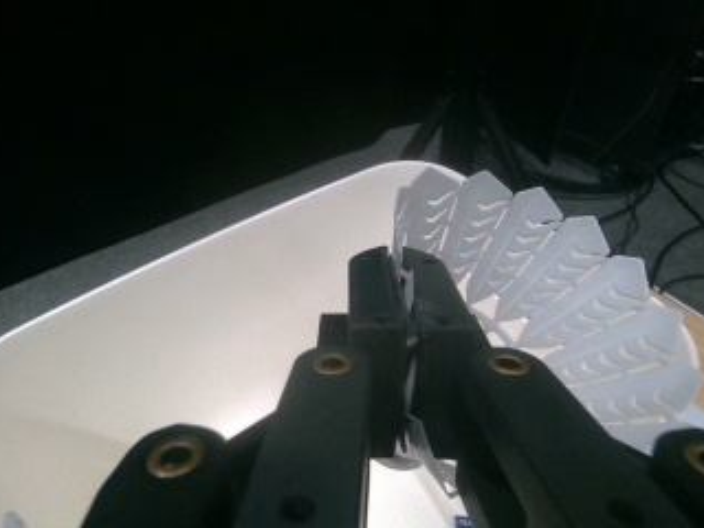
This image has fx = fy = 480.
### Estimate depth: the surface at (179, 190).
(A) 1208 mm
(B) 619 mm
A

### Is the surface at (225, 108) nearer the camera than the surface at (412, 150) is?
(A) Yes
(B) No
A

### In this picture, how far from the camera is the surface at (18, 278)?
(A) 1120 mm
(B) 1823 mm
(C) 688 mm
A

